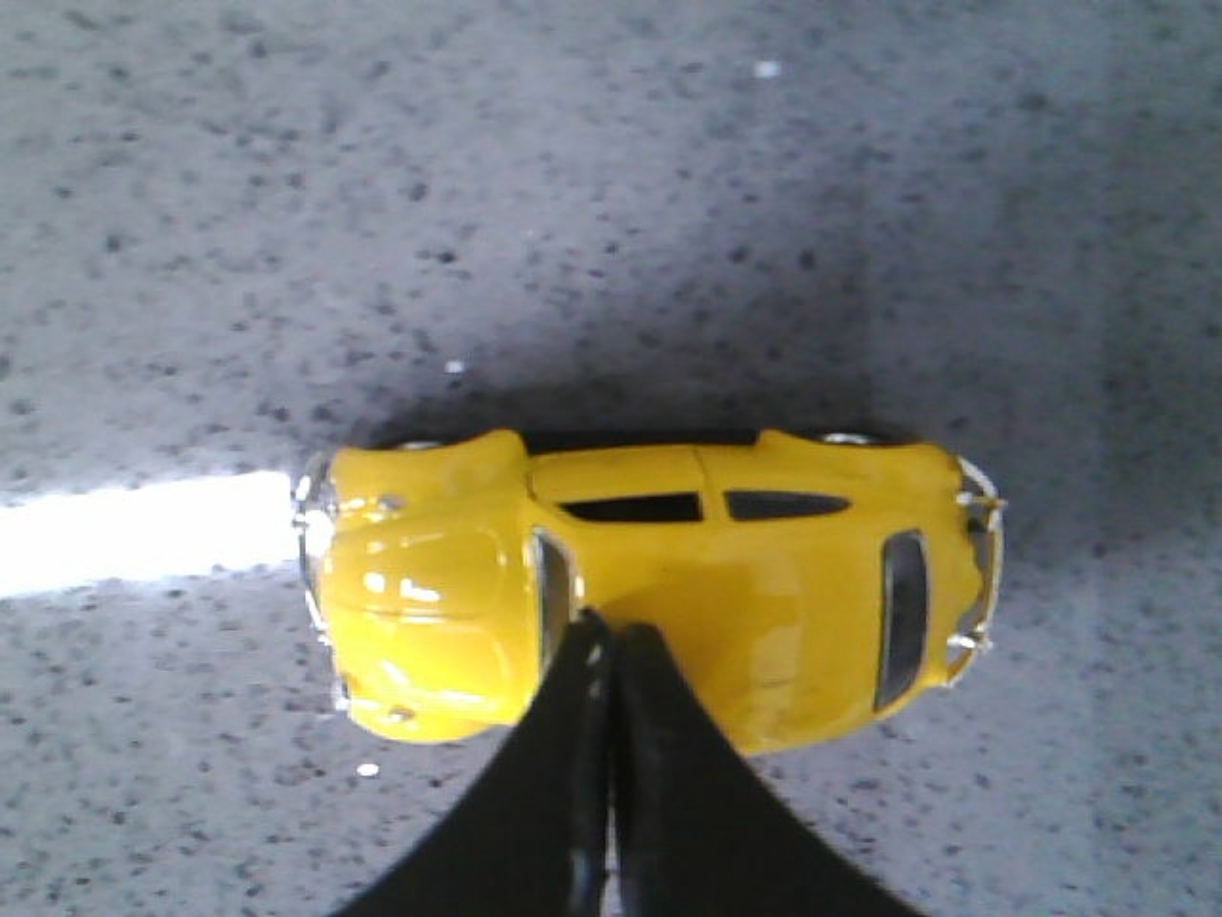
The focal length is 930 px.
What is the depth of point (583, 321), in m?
0.16
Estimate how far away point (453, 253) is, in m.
0.15
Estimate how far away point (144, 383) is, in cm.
15.5
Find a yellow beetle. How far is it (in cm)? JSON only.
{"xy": [816, 574], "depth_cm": 12.7}
